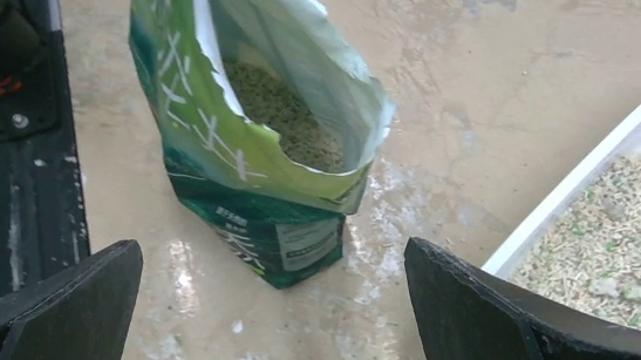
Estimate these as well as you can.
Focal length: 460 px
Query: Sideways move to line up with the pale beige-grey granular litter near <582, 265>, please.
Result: 9.1 in to the right
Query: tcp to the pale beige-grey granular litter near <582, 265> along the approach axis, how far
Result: 3.7 in
